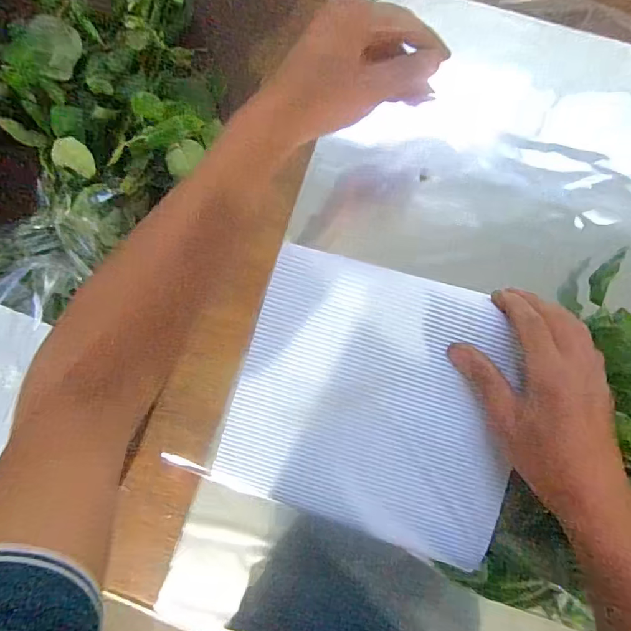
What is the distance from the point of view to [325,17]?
0.297 metres

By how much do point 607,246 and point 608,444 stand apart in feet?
0.817

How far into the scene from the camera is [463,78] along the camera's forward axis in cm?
48.6

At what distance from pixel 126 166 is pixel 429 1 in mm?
327

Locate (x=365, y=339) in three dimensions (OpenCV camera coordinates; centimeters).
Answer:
(3.6, 1.8, 35.2)

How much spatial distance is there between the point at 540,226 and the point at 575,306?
0.089 metres

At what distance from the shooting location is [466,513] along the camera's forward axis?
35.7 cm

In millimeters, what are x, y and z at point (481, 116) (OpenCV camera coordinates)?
(170, -204, 498)

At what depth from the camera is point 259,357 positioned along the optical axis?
1.150 ft

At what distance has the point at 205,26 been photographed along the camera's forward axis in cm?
50.9

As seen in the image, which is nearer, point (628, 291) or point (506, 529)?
point (506, 529)

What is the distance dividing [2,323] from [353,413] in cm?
30.7

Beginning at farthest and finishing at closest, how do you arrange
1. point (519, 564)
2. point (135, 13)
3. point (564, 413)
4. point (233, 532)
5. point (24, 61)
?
point (233, 532), point (135, 13), point (24, 61), point (519, 564), point (564, 413)

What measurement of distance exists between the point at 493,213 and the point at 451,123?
10.3cm

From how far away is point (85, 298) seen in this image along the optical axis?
28.3cm

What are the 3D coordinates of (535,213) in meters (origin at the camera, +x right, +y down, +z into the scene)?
(0.214, -0.099, 0.472)

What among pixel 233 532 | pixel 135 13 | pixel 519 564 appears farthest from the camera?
pixel 233 532

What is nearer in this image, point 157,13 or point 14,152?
point 157,13

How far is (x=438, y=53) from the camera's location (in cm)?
33.4

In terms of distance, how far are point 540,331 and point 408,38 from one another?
21.5cm

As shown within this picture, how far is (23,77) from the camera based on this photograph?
44.2 cm

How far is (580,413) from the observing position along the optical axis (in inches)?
11.91

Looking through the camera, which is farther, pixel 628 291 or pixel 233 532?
pixel 233 532
